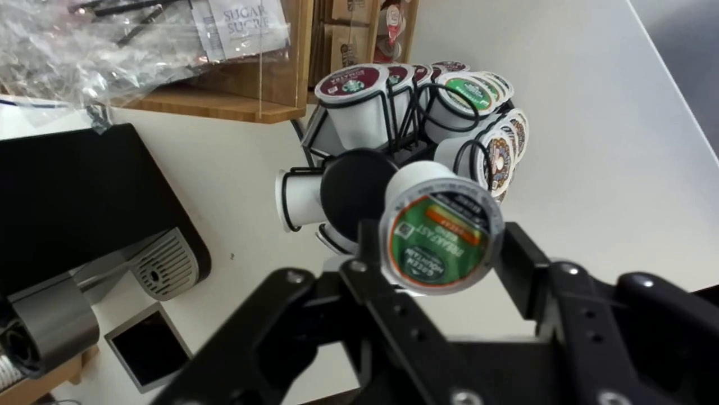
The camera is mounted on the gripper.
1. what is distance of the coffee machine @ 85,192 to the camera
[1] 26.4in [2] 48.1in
[1]
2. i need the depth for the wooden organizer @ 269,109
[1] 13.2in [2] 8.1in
[1]
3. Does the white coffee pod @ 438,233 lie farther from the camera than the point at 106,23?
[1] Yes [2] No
[2]
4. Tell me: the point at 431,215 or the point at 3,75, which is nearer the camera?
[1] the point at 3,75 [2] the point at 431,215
[2]
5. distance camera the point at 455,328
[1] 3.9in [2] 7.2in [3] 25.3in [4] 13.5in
[3]
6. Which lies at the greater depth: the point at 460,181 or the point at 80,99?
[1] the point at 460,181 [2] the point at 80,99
[2]
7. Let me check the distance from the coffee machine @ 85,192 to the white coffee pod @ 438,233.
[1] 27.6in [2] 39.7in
[1]
